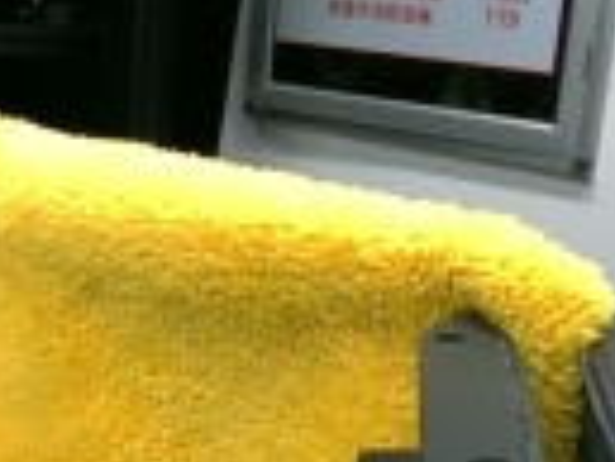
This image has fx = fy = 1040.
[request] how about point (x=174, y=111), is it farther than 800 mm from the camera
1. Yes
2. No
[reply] 1
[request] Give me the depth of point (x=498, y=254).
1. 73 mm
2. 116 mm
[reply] 2
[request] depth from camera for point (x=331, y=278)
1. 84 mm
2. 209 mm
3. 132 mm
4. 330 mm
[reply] 3
